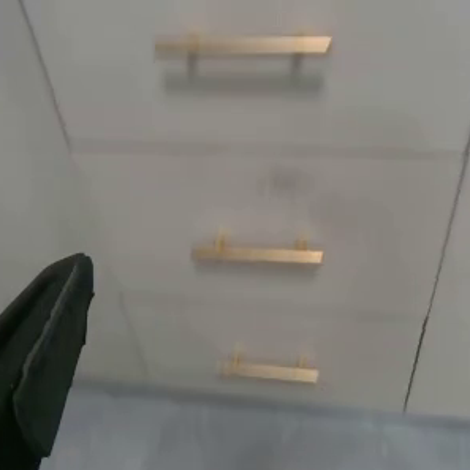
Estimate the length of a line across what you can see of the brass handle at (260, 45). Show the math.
Physical size ≈ 14.9 cm
Opposite edges: (155, 45), (329, 45)
Size in pixels = 329 − 155 = 174 px
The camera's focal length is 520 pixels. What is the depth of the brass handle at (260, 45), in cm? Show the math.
Depth = focal length × physical size / size in pixels = 520 × 14.9 / 174 = 44.5 cm
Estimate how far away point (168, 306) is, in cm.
72.1
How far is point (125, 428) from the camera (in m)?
0.906
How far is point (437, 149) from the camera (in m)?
0.491
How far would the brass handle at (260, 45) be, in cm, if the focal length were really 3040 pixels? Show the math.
Depth = focal length × physical size / size in pixels = 3040 × 14.9 / 174 = 260.3 cm
